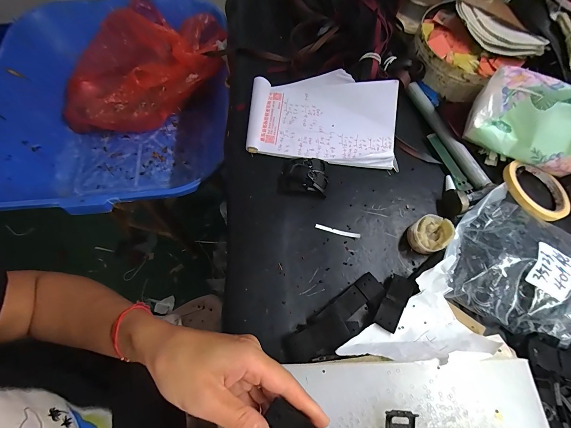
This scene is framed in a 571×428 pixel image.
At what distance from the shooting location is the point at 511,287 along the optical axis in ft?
1.005

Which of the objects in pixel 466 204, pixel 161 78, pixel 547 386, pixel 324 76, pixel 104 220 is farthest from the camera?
pixel 104 220

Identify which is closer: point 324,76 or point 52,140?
point 324,76

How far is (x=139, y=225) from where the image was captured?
1052 millimetres

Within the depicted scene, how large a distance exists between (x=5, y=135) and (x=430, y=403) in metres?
0.905

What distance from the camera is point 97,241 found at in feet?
3.614

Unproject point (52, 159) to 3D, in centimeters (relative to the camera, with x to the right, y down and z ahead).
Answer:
(-58.5, -13.8, 68.4)

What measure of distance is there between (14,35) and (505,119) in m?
1.092

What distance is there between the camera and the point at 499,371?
0.259 metres

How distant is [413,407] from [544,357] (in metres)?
0.153

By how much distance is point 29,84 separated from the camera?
0.695 meters

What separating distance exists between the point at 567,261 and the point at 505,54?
12.40 inches

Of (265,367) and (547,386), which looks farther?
(547,386)

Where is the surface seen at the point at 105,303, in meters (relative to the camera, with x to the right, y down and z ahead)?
(-0.173, 0.086, 0.262)

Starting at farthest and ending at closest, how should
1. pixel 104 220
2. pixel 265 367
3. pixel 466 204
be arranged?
pixel 104 220
pixel 466 204
pixel 265 367

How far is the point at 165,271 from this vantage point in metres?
1.051

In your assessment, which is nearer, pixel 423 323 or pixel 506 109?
pixel 423 323

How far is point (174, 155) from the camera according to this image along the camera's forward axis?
725mm

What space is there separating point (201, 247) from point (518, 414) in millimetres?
992

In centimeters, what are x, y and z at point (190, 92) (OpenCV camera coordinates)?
(-23.9, -30.4, 68.2)

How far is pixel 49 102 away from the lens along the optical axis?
2.319ft

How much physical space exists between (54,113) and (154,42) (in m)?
0.322

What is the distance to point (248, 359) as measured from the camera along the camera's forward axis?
19.9cm
